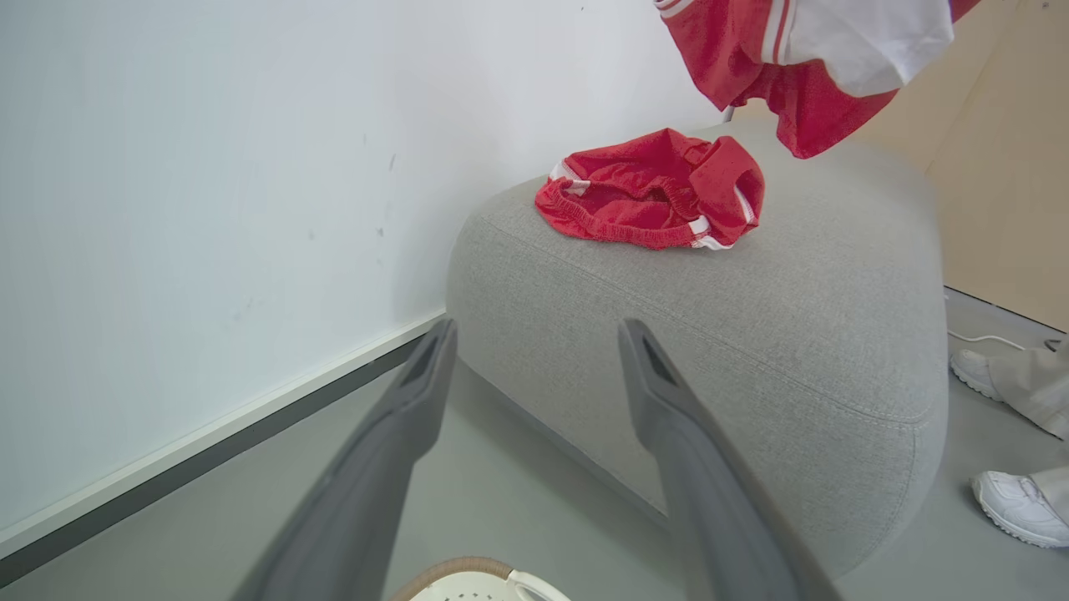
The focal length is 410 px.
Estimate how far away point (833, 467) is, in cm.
32.4
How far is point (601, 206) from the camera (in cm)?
46.7
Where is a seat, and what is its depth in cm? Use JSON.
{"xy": [752, 334], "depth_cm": 35.9}
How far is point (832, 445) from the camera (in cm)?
32.2
